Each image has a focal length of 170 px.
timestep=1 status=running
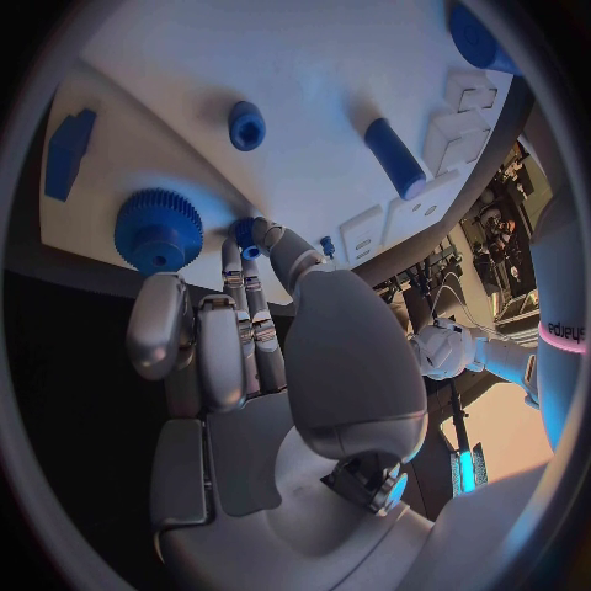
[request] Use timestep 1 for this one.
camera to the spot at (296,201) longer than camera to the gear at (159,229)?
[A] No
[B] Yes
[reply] B
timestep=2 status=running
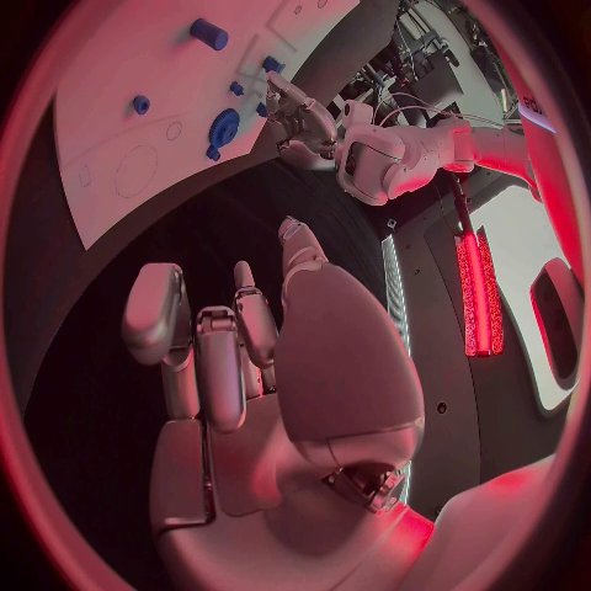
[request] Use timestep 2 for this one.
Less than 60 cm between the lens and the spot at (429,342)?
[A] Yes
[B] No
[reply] B
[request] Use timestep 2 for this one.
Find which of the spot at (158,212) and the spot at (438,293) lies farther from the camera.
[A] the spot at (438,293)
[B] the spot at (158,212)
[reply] A
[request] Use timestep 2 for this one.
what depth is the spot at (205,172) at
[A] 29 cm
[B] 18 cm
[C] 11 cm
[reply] A
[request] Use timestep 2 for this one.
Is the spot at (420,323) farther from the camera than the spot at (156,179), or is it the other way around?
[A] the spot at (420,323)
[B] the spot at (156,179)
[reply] A
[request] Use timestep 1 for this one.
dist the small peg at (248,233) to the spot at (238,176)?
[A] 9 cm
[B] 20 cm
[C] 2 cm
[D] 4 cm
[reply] D
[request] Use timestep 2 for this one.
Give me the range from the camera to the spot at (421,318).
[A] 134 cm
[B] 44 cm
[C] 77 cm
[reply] A
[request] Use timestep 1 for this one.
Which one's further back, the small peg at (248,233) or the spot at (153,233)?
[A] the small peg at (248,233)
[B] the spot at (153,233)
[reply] A
